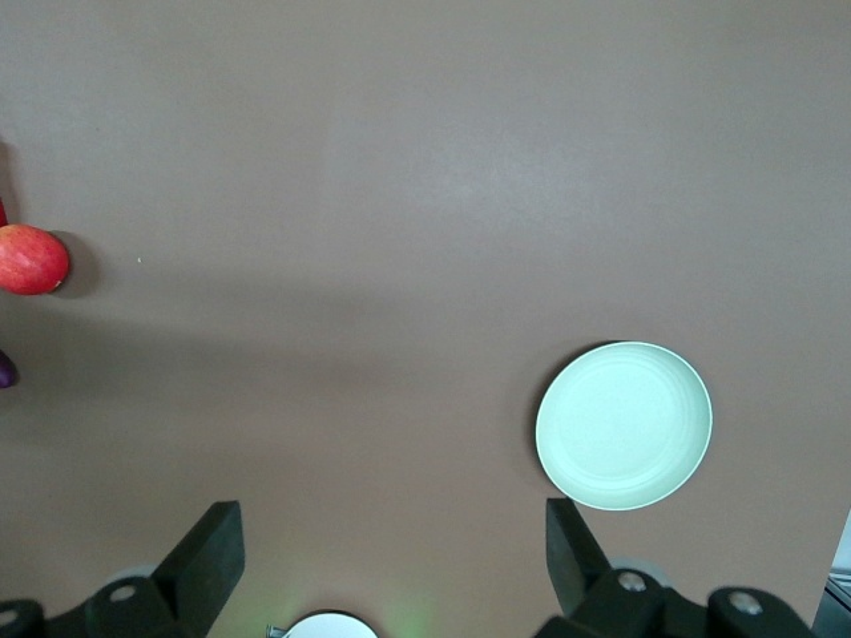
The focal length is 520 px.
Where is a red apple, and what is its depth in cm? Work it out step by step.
Location: (33, 258)
Opposite edges: (34, 227), (34, 294)
Apparent size = 294 - 227 = 67 px
Actual size ~ 7.4 cm
Distance from the camera = focal length * actual size / apparent size = 520 * 7.4 / 67 = 57.4 cm
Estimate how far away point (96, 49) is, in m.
0.567
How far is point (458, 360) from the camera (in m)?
0.646
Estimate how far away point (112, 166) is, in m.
0.591
